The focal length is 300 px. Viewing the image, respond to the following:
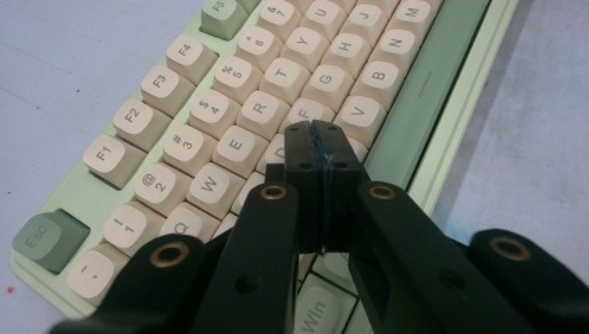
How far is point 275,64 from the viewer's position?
13.2cm

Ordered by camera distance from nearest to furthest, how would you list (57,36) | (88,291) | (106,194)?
(88,291)
(106,194)
(57,36)

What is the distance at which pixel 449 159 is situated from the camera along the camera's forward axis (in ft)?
0.38

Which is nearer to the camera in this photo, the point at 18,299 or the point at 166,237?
the point at 166,237

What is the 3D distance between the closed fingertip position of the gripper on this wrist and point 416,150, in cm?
3.9

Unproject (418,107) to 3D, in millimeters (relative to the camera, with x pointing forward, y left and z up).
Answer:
(116, -48, 23)

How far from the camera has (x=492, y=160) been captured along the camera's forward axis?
0.430 feet

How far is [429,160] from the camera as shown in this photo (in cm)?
11.4

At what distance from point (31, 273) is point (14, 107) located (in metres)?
0.14

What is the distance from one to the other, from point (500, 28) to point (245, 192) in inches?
5.25

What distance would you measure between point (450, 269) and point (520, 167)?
10.2cm

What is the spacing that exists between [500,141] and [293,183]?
0.11 meters

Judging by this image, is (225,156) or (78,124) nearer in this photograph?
(225,156)

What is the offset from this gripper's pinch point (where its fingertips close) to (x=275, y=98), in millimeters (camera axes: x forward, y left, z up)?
(18, 13, 24)

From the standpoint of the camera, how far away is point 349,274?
95mm

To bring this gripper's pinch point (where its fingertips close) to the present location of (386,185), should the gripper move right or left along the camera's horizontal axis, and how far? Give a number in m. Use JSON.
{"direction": "right", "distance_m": 0.020}

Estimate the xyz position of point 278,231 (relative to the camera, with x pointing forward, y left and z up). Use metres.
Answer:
(0.065, 0.003, -0.014)

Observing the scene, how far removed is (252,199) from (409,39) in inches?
3.94

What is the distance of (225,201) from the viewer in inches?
4.49

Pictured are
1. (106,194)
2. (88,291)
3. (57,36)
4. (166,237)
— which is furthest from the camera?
(57,36)

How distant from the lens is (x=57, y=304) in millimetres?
112

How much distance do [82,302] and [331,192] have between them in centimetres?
10.0

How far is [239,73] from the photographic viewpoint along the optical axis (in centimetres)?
13.0

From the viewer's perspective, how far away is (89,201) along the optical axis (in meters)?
0.12

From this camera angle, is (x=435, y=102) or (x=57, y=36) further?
(x=57, y=36)

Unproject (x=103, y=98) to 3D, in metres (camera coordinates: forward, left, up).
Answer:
(0.188, 0.120, 0.043)

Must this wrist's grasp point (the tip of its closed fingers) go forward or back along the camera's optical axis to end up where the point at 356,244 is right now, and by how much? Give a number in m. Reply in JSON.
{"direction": "back", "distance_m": 0.025}
